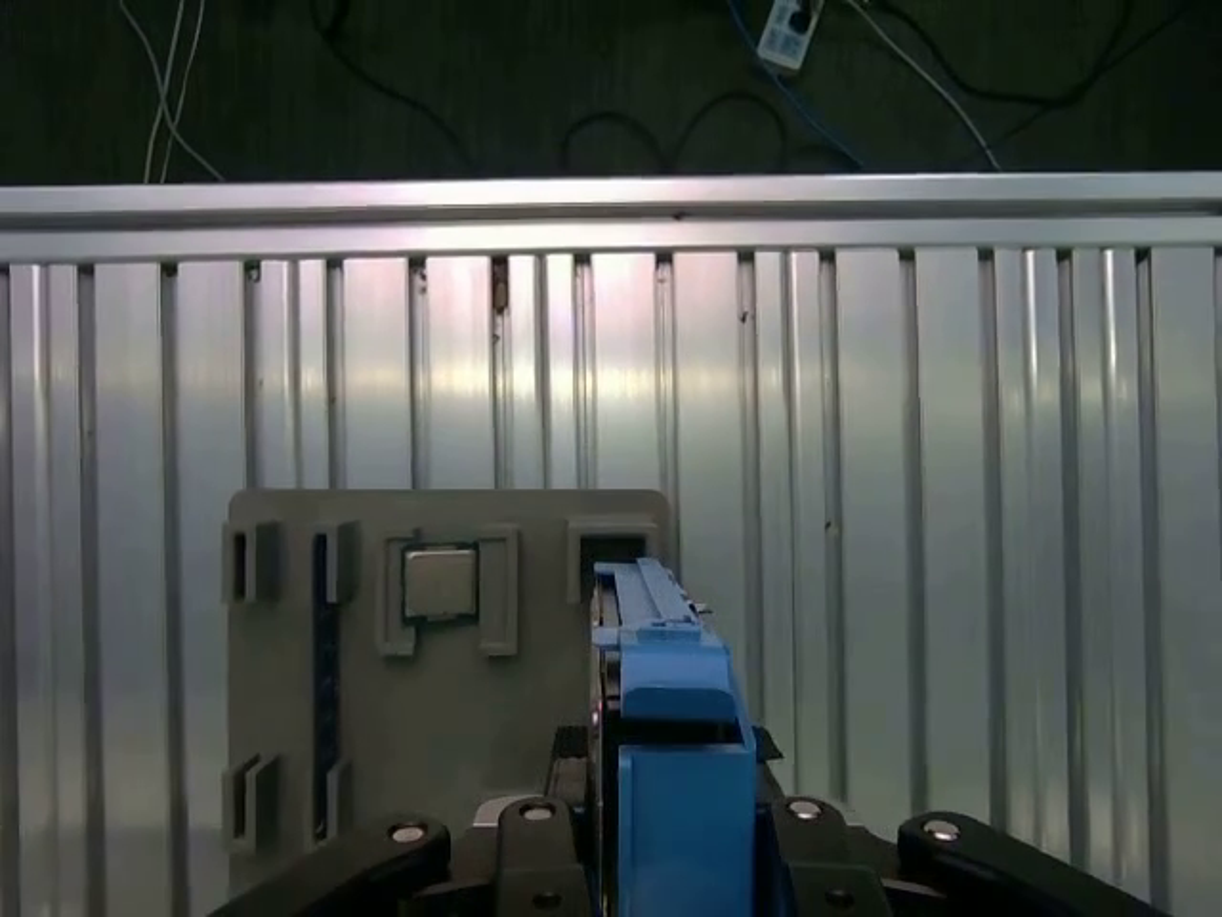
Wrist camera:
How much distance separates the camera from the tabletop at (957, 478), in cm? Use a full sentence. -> The camera sees the tabletop at (957, 478) at a depth of 37.0 cm.
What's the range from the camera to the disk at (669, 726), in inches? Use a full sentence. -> Seen from the camera, the disk at (669, 726) lies at a depth of 4.6 in.
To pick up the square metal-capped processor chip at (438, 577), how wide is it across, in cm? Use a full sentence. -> The real-world width of the square metal-capped processor chip at (438, 577) is close to 3.3 cm.
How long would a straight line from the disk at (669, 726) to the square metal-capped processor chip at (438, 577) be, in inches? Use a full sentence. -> The vector from the disk at (669, 726) to the square metal-capped processor chip at (438, 577) has a length of 9.7 in.
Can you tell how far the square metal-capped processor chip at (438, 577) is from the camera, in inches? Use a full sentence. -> Looking through the camera, the square metal-capped processor chip at (438, 577) is about 13.7 in away.
